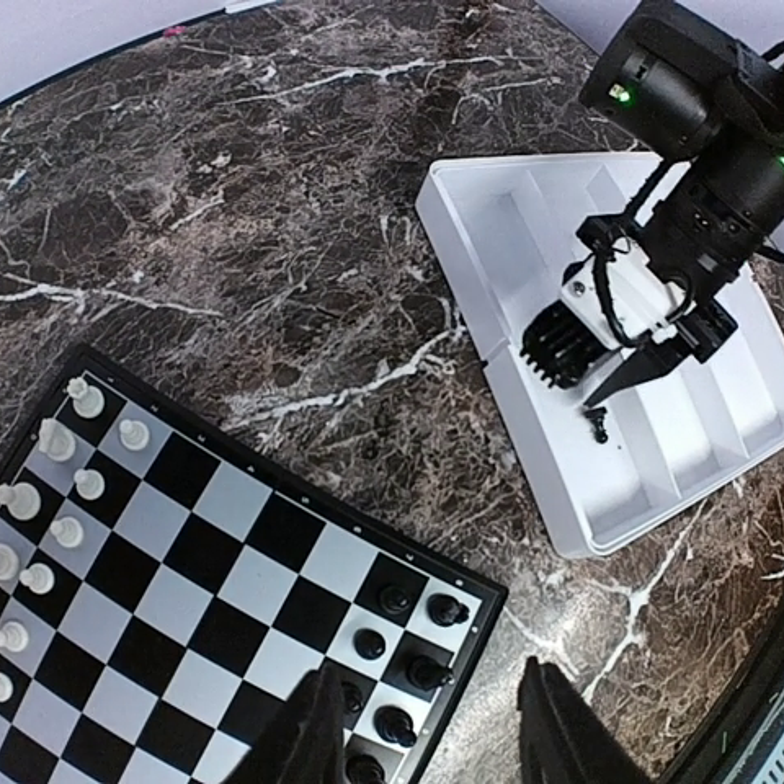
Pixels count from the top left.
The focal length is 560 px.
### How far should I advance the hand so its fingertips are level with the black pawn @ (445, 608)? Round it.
15 cm.

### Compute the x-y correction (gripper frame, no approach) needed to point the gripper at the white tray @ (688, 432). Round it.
20 cm to the right, 10 cm down.

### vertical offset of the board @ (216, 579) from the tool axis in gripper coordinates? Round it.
11 cm down.

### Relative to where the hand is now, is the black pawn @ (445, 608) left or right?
Right.

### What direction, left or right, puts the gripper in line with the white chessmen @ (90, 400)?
Left.

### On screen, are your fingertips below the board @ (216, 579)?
Yep.

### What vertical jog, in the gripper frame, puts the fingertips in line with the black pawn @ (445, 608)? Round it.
13 cm down.

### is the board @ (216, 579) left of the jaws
Yep.

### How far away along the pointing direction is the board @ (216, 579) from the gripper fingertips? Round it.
14 cm.

